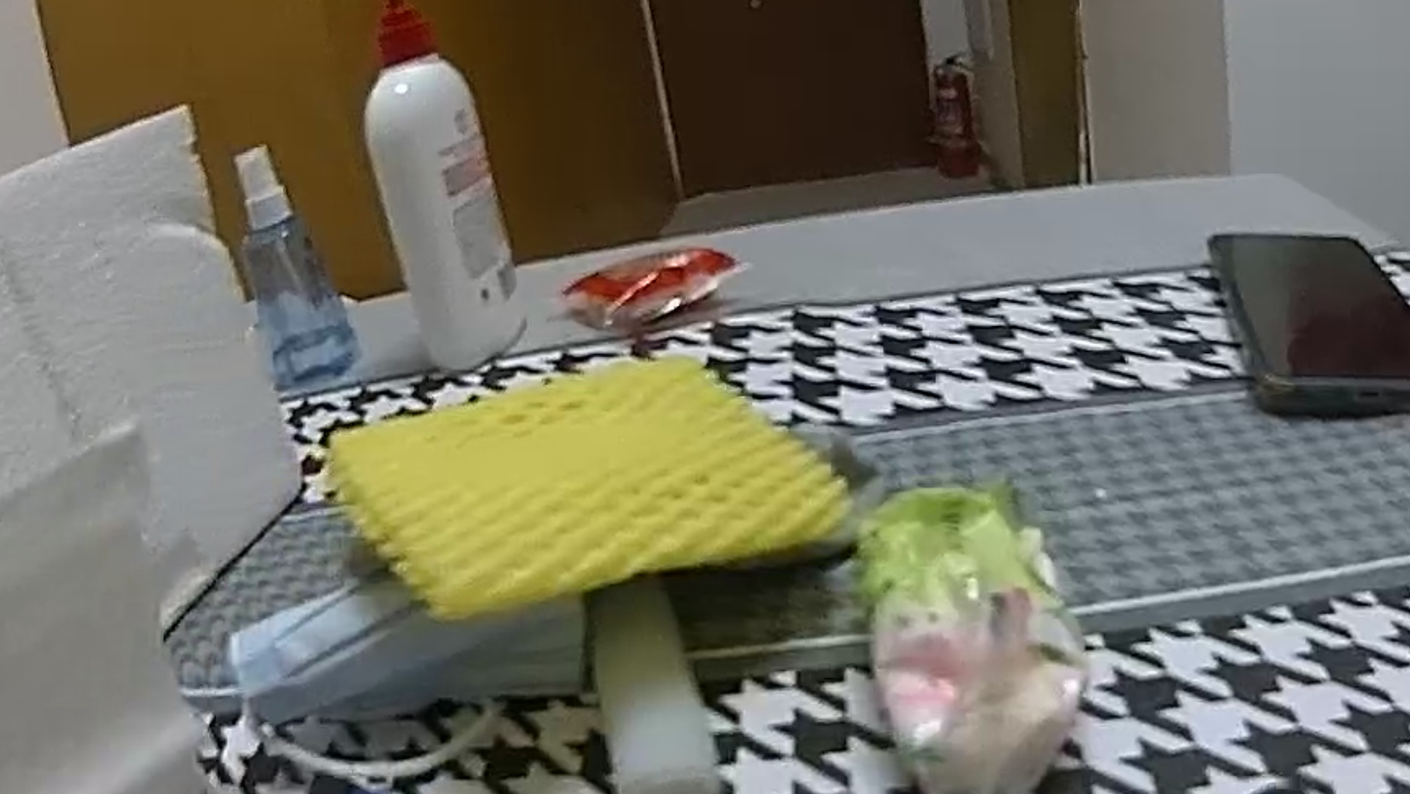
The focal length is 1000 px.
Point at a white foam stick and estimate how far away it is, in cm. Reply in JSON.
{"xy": [655, 716], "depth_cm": 21.5}
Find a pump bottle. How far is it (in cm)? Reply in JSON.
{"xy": [434, 208], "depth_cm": 41.6}
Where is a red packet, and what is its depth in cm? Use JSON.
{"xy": [651, 282], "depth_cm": 44.7}
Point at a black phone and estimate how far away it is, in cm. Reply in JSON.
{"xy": [1330, 347], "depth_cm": 31.9}
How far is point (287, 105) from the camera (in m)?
1.337
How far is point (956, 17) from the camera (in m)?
3.543
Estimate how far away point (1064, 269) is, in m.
0.449
